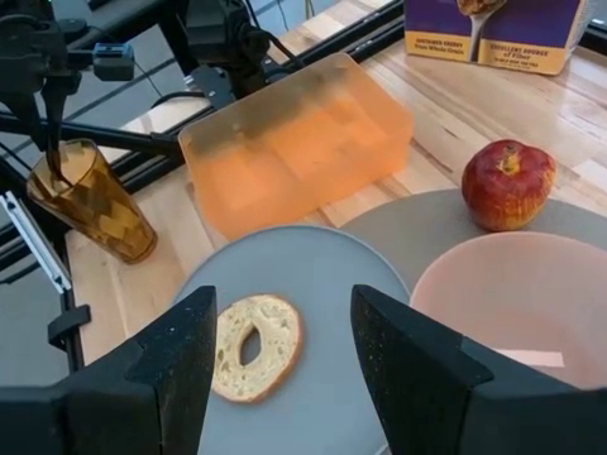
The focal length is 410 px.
(1) quick check: the grey plate seen at 301,263 to the left of gripper? Answer in JSON.
Solution: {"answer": false}
(2) Does the red apple need to move down or up in the image so that it reaches the grey plate seen at 301,263? Answer in JSON.
Solution: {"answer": "down"}
(3) To get the red apple over to the grey plate seen at 301,263, would it have to go right or left in the image? Answer in JSON.
Solution: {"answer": "left"}
